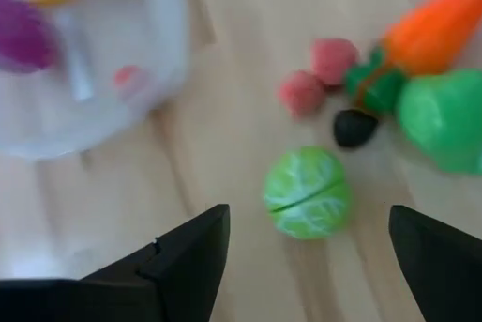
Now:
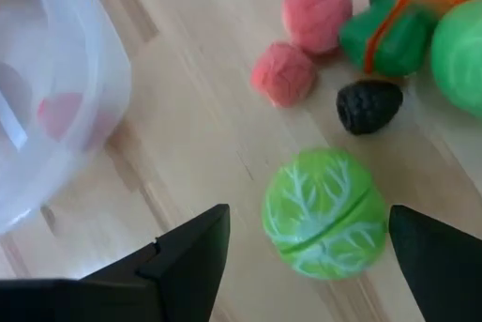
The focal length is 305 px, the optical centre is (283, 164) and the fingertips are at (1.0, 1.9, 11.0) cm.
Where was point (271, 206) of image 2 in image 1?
[275, 177]
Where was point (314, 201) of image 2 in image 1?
[306, 177]
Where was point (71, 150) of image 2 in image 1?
[131, 110]
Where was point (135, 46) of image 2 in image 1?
[195, 46]
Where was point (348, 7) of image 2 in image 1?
[354, 59]
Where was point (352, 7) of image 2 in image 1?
[357, 59]
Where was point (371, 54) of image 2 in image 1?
[362, 93]
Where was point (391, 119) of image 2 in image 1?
[366, 141]
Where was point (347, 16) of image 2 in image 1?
[352, 65]
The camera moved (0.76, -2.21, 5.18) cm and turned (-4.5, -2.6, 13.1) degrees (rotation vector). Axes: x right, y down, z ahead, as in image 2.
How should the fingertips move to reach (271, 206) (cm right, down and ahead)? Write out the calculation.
Same point in image 1: (275, 177)
Lens distortion: small
Corrected for the turn = (275, 177) rotated by (4.5, 2.6, -13.1) degrees = (289, 153)
Parallax in y = 153 − 206 = -53 px
Pixels from centre = 153 − 164 = -11 px
Depth = (focal length × move down − pixels from centre × move ahead) ÷ parallax = (305 × (-2.21) − (-11) × 5.18) ÷ (-53) = (-674.05 − (-56.98)) ÷ (-53) = -617.07 ÷ (-53) = 11.6 cm
Right of the camera = (x − centre x) × depth ÷ focal length = (271 − 283) × 11.6 ÷ 305 = -0.5 cm
Down from the camera = (y − centre y) × depth ÷ focal length = (206 − 164) × 11.6 ÷ 305 = 1.6 cm
From the fingertips = (right, down, depth) − fingertips = (-0.5, 1.6, 11.6) − (1.0, 1.9, 11.0) = (-1.5, -0.3, 0.6) cm
Between the fingers? maybe
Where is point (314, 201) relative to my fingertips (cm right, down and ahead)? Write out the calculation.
Same point in image 1: (306, 177)
Lens distortion: small
Corrected for the turn = (306, 177) rotated by (4.5, 2.6, -13.1) degrees = (320, 146)
Parallax in y = 146 − 201 = -55 px
Pixels from centre = 146 − 164 = -18 px
Depth = (focal length × move down − pixels from centre × move ahead) ÷ parallax = (305 × (-2.21) − (-18) × 5.18) ÷ (-55) = (-674.05 − (-93.24)) ÷ (-55) = -580.81 ÷ (-55) = 10.6 cm
Right of the camera = (x − centre x) × depth ÷ focal length = (314 − 283) × 10.6 ÷ 305 = 1.1 cm
Down from the camera = (y − centre y) × depth ÷ focal length = (201 − 164) × 10.6 ÷ 305 = 1.3 cm
From the fingertips = (right, down, depth) − fingertips = (1.1, 1.3, 10.6) − (1.0, 1.9, 11.0) = (0.1, -0.6, -0.4) cm
Between the fingers? yes
